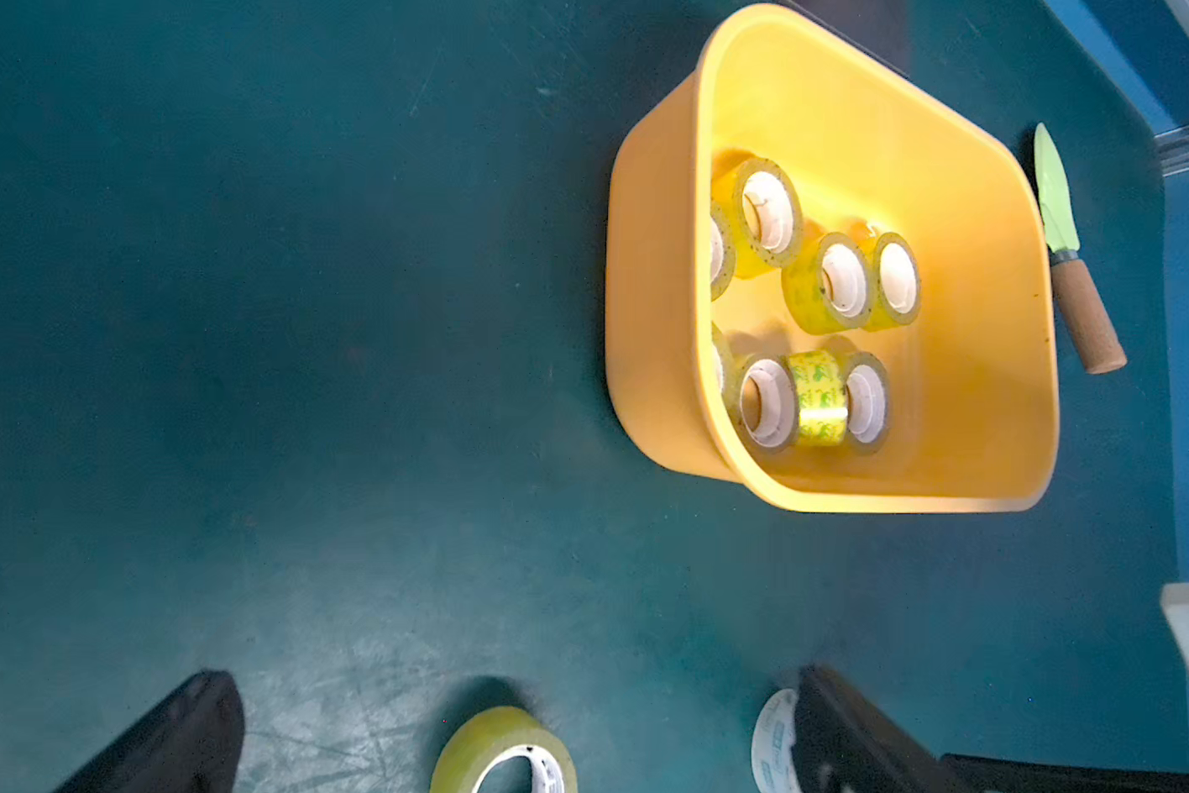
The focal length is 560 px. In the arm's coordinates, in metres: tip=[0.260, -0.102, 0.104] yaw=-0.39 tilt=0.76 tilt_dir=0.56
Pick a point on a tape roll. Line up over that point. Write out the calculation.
Tape roll: pixel (754, 190)
Spot straight below the gripper: (376, 559)
Error right in the image ≈ 0.163 m
Error up in the image ≈ 0.136 m
Image right, in the arm's axes = (cos(yaw), sin(yaw)) = (cos(-0.39), sin(-0.39)) = (0.925, -0.380)
Image up, in the arm's axes = (-sin(yaw), cos(yaw)) = (0.380, 0.925)
Move = error right × image right + error up × image up = 0.163 × (0.925, -0.380) + 0.136 × (0.380, 0.925) = (0.202, 0.064) m
Target = tip + move = (0.260, -0.102) + (0.202, 0.064) = (0.462, -0.038) m
Distance to move = √(0.202² + 0.064²) = 0.212 m
Already lined up (within 0.02 m)? 0.212 ≥ 0.02, so no
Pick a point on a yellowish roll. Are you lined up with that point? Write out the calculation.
Yellowish roll: pixel (815, 368)
Spot straight below the gripper: (376, 559)
Error right in the image ≈ 0.172 m
Error up in the image ≈ 0.060 m
Image right, in the arm's axes = (cos(yaw), sin(yaw)) = (cos(-0.39), sin(-0.39)) = (0.925, -0.380)
Image up, in the arm's axes = (-sin(yaw), cos(yaw)) = (0.380, 0.925)
Move = error right × image right + error up × image up = 0.172 × (0.925, -0.380) + 0.060 × (0.380, 0.925) = (0.182, -0.010) m
Target = tip + move = (0.260, -0.102) + (0.182, -0.010) = (0.442, -0.112) m
Distance to move = √(0.182² + (-0.010)²) = 0.182 m
Lined up (within 0.02 m)? 0.182 ≥ 0.02, so no
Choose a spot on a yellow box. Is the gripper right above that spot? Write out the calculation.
Yellow box: pixel (782, 95)
Spot straight below the gripper: (376, 559)
Error right in the image ≈ 0.151 m
Error up in the image ≈ 0.164 m
Image right, in the arm's axes = (cos(yaw), sin(yaw)) = (cos(-0.39), sin(-0.39)) = (0.925, -0.380)
Image up, in the arm's axes = (-sin(yaw), cos(yaw)) = (0.380, 0.925)
Move = error right × image right + error up × image up = 0.151 × (0.925, -0.380) + 0.164 × (0.380, 0.925) = (0.202, 0.094) m
Target = tip + move = (0.260, -0.102) + (0.202, 0.094) = (0.462, -0.008) m
Distance to move = √(0.202² + 0.094²) = 0.223 m
Lined up (within 0.02 m)? 0.223 ≥ 0.02, so no
